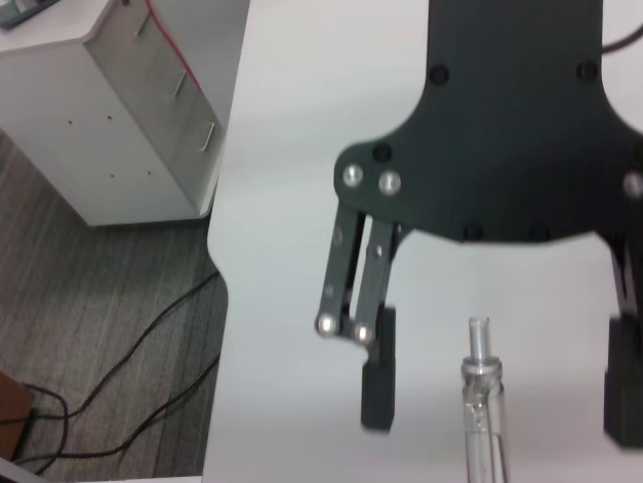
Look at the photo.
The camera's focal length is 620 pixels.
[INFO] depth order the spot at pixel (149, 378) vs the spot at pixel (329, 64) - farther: the spot at pixel (149, 378)
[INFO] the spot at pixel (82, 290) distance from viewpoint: 1.42 meters
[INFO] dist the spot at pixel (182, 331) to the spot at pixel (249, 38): 0.79 meters
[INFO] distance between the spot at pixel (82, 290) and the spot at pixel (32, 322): 0.13 meters
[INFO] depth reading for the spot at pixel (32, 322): 1.40 meters
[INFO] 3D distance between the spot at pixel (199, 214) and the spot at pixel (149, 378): 0.37 meters
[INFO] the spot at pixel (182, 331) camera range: 1.27 meters
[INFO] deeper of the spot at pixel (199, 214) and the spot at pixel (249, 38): the spot at pixel (199, 214)
